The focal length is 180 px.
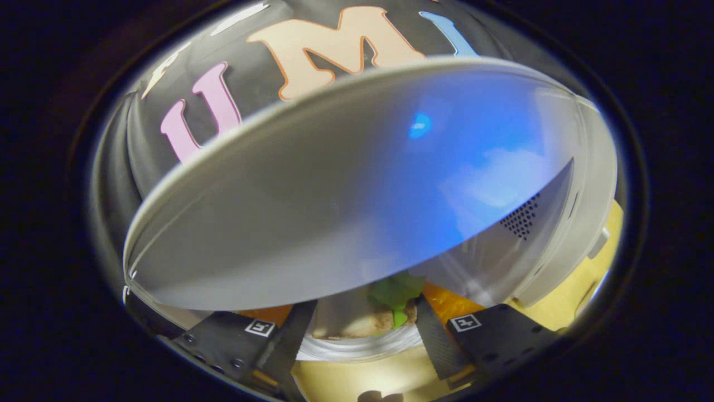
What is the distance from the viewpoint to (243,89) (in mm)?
263

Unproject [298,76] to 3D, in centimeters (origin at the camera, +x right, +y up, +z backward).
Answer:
(-12.7, 31.3, -27.4)

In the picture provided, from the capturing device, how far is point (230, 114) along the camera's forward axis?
0.284 metres

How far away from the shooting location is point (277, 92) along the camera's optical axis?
28.6cm

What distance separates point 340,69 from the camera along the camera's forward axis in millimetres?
278

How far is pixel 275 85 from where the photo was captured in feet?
0.907

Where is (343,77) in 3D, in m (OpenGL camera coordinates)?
(-0.030, 0.304, -0.287)

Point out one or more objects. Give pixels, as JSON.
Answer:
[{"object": "white plate", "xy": [357, 349]}]

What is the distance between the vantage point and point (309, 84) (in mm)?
288

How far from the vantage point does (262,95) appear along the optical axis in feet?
0.934

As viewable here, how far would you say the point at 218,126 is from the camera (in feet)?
0.948
